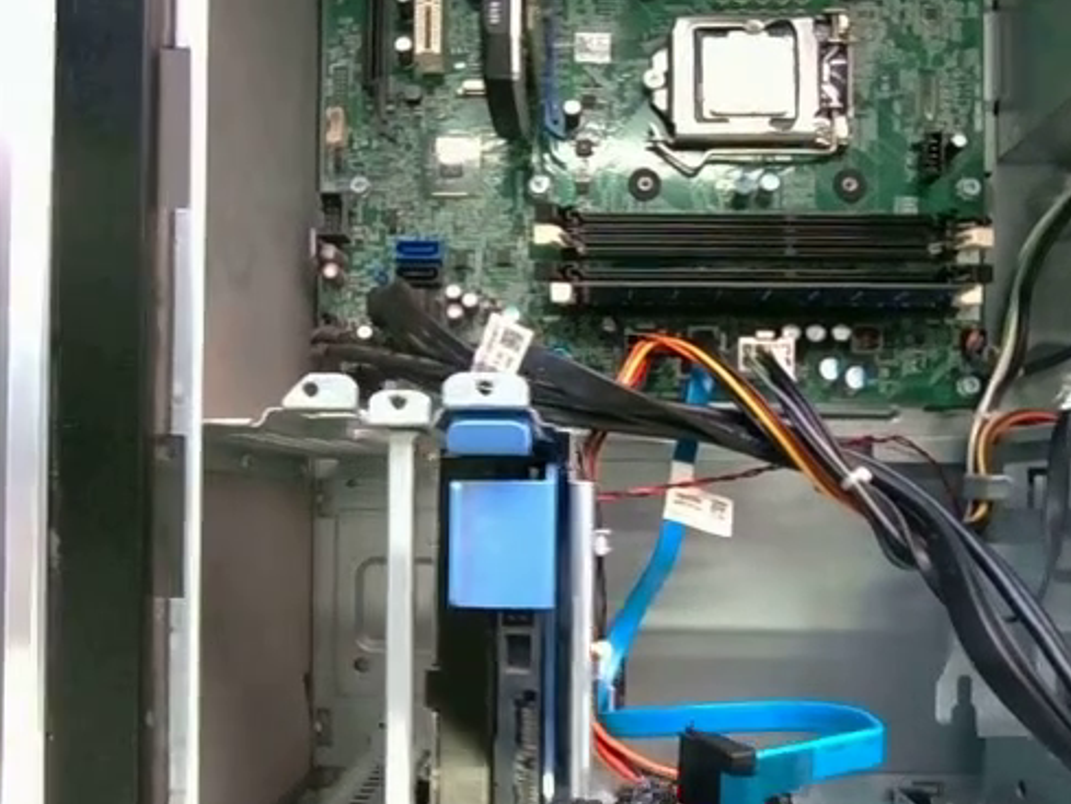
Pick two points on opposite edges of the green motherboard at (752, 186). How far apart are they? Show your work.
Physical size ≈ 24.3 cm
Edge pixels: (320, 186), (986, 186)
Size in pixels = 986 − 320 = 666 px
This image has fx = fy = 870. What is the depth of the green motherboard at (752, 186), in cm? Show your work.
Distance from the camera = focal length × physical size ÷ size in pixels = 870 × 24.3 ÷ 666 = 31.7 cm
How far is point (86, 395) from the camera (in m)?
0.163
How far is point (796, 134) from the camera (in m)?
0.311
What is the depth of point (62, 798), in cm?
16.2
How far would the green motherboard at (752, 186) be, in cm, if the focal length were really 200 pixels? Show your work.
Distance from the camera = focal length × physical size ÷ size in pixels = 200 × 24.3 ÷ 666 = 7.3 cm
